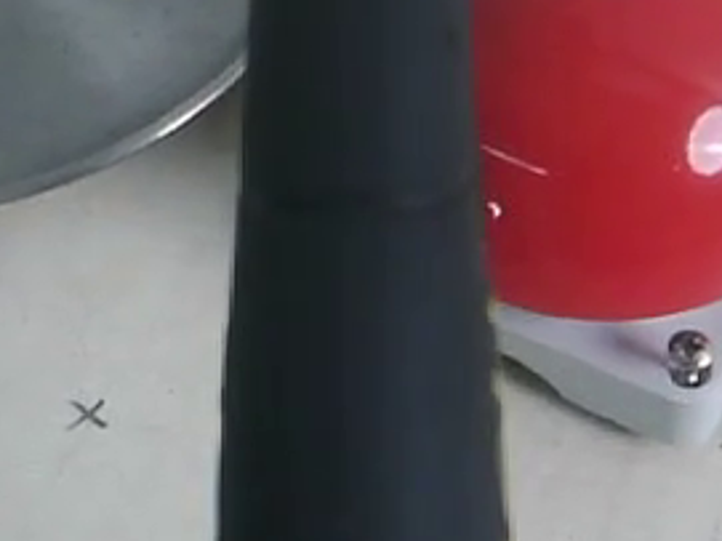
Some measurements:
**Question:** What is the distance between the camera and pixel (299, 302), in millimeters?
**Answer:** Its depth is about 91 millimeters.

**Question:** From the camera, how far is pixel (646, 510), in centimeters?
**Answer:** 25.6 centimeters.

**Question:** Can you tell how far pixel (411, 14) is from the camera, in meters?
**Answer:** Approximately 0.102 meters.

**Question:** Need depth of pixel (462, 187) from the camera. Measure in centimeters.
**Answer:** The camera is 10.0 centimeters from pixel (462, 187).

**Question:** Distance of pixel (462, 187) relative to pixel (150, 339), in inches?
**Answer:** It's about 7.7 inches.

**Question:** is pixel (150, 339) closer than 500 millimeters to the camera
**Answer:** Yes

